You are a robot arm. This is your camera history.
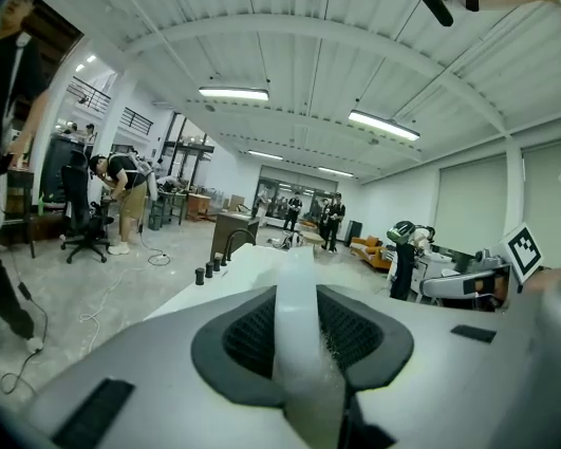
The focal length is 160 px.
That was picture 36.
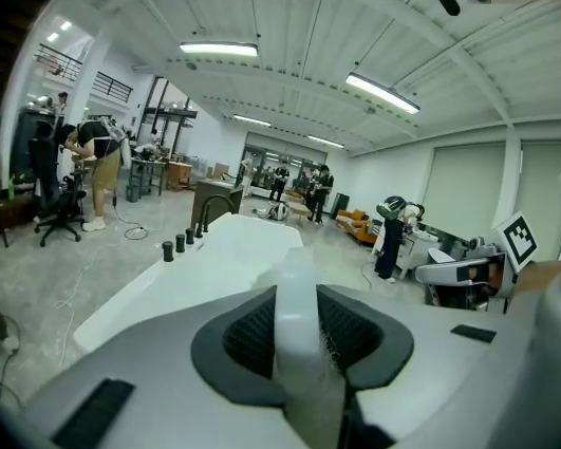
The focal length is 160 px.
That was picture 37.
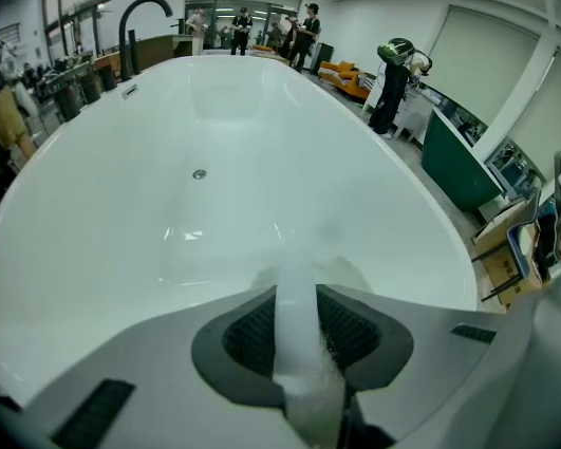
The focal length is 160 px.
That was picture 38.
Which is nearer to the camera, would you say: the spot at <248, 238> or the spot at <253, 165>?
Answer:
spot at <248, 238>
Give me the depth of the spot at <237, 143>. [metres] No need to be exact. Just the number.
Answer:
0.8
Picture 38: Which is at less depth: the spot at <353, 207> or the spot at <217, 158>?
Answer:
spot at <353, 207>
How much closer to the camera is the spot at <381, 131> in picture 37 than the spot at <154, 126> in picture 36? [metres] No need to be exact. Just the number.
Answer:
1.4
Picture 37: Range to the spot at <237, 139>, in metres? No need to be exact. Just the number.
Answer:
4.6
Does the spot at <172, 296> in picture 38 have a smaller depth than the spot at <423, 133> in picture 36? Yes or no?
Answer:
yes
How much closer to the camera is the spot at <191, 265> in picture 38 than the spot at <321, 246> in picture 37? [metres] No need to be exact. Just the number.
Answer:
2.3
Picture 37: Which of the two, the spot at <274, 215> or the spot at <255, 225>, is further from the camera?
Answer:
spot at <274, 215>
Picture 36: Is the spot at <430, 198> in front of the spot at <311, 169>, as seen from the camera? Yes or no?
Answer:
yes
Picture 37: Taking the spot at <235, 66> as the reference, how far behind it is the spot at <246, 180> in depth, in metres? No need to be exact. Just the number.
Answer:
3.0
